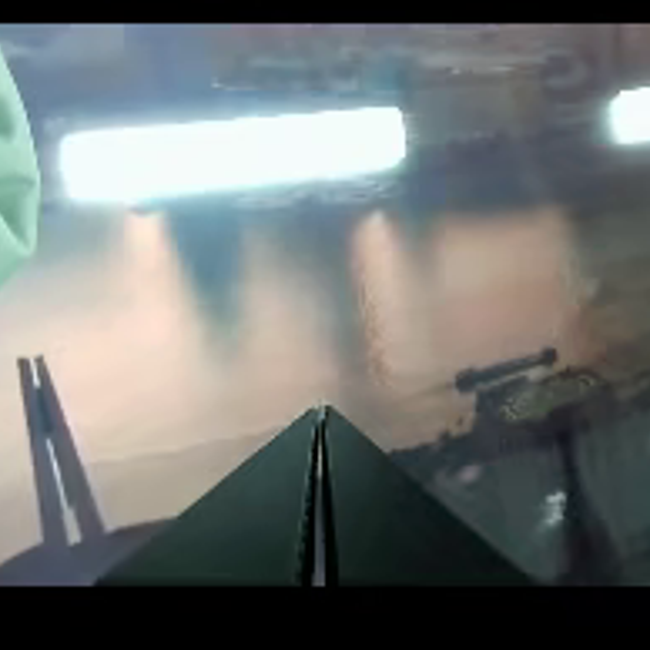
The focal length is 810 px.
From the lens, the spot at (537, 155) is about forty-four centimetres away.
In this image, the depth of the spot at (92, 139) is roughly thirty-five centimetres.
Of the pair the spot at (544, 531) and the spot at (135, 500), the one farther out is the spot at (544, 531).
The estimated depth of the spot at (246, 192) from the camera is thirty-eight centimetres.
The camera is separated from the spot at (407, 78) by forty-one centimetres.
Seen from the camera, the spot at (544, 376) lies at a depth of forty-five centimetres.
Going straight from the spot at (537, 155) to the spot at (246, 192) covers seventeen centimetres.
